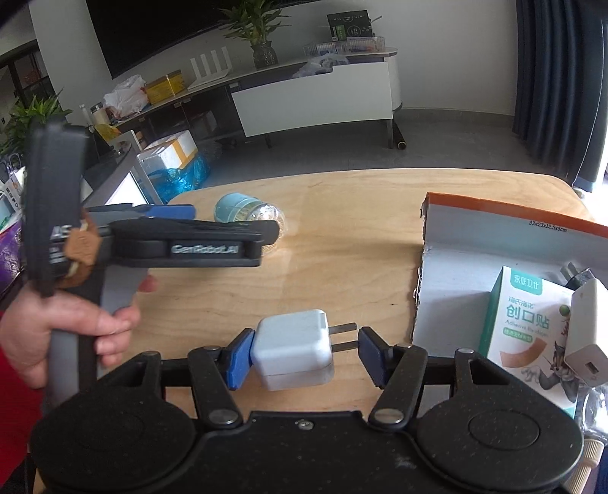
### Between pixel (x=307, y=214) and pixel (x=468, y=164), what's closest to the camera?
Pixel (x=307, y=214)

### Depth to pixel (x=500, y=286), please. I need it in inches. No need to be exact.
Approx. 6 inches

### how far away is pixel (x=498, y=271) from the camera in this shot
I need it in inches. No need to be exact.
Approx. 7 inches

### At what distance from the camera does pixel (x=163, y=111) appear? I need it in inches. No need to be exact.
Approx. 43 inches

### Range to pixel (x=221, y=146)? I need it in inches. No need to be exact.
Approx. 54 inches

### i need the depth for pixel (x=129, y=61)
I need it in inches. No need to be exact.
Approx. 41 inches

